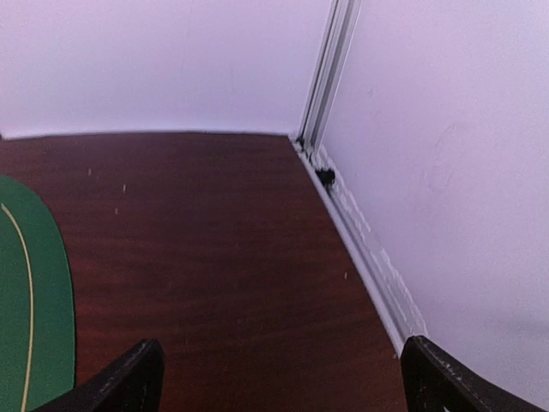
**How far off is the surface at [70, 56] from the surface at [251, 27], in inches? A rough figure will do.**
10 inches

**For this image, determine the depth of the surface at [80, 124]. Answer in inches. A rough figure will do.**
14 inches

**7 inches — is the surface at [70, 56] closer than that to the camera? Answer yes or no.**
no

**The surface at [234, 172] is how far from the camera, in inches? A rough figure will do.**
14 inches

